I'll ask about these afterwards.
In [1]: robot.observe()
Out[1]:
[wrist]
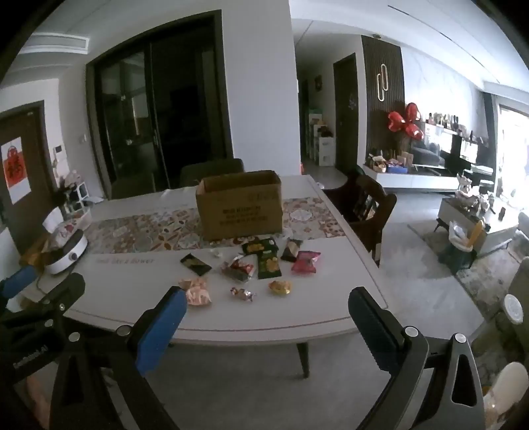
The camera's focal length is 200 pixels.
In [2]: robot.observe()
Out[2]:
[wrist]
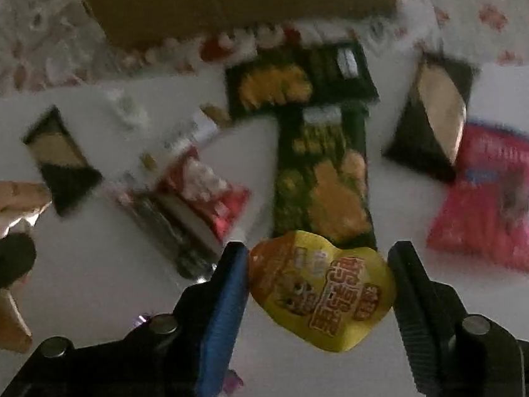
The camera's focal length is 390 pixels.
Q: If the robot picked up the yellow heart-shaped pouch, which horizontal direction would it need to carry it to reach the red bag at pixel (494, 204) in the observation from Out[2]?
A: right
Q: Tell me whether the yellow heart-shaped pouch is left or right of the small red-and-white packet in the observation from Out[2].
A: right
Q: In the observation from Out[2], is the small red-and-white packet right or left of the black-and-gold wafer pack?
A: left
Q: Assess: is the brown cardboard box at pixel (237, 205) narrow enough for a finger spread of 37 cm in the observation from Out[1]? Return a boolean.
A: true
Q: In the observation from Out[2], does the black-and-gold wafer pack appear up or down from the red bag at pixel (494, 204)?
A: up
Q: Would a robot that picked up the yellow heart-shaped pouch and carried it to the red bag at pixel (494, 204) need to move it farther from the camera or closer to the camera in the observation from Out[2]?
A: farther
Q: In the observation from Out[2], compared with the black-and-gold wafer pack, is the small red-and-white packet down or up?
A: down
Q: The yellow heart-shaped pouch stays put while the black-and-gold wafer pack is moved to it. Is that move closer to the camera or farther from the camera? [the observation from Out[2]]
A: closer
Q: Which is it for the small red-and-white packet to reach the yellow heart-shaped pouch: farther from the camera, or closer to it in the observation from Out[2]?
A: closer
